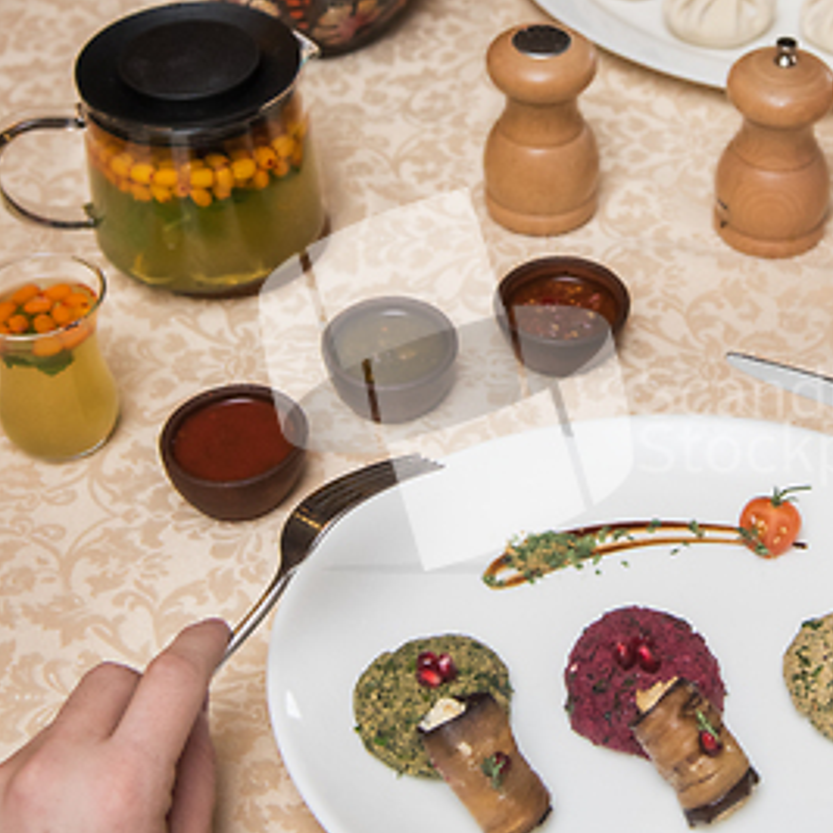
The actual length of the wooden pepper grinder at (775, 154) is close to 0.100m.
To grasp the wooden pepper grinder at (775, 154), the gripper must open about 0.047m.
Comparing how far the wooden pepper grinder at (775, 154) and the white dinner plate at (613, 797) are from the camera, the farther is the wooden pepper grinder.
